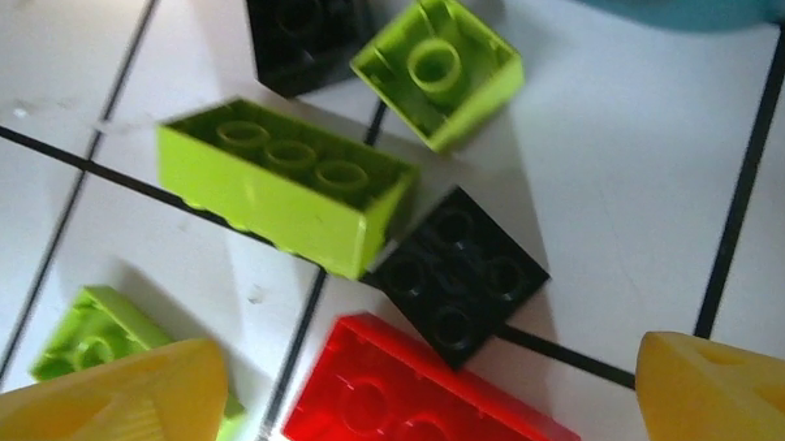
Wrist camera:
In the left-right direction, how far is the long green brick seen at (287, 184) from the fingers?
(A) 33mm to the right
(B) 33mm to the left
B
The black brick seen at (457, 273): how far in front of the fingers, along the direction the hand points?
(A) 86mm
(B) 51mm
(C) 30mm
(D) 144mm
C
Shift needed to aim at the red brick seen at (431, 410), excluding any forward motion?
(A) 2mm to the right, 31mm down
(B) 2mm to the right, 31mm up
A
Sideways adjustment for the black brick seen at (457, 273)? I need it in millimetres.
8mm to the right
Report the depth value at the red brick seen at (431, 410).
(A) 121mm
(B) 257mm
A
